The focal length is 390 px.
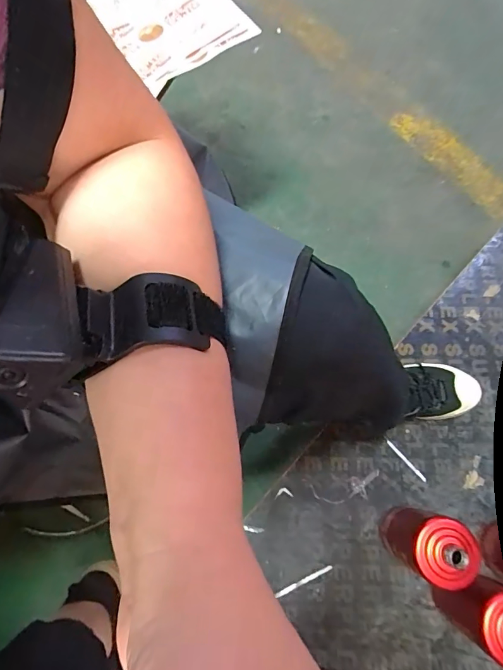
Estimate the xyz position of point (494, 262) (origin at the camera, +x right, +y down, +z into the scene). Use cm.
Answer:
(48.7, -14.6, 79.1)

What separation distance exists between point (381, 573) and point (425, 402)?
0.283 meters

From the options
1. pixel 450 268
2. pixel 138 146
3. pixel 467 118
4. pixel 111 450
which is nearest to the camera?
pixel 111 450

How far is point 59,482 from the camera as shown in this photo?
0.396 m

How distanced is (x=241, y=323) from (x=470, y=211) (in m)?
0.946

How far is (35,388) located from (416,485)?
68.1cm

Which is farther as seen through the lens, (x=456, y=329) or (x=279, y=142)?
(x=279, y=142)

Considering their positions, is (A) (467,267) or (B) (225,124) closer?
(A) (467,267)

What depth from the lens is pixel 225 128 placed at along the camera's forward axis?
99.9 centimetres

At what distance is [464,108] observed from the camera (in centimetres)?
112.3

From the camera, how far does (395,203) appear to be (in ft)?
3.180

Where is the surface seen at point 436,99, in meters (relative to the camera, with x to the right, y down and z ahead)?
(0.525, -0.668, 1.115)

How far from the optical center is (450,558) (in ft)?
1.563

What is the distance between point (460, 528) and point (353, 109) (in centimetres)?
103.7

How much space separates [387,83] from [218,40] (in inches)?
29.52

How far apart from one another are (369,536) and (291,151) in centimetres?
85.9

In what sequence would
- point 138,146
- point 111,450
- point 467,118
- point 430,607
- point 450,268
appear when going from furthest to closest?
point 467,118 > point 450,268 > point 430,607 > point 138,146 > point 111,450

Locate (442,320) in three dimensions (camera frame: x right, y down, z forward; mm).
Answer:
(363, -27, 749)

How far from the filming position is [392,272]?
92.3 centimetres

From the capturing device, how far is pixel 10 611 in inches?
26.67

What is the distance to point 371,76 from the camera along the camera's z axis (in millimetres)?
1081

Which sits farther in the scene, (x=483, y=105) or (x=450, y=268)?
(x=483, y=105)

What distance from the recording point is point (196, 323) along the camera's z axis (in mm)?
172
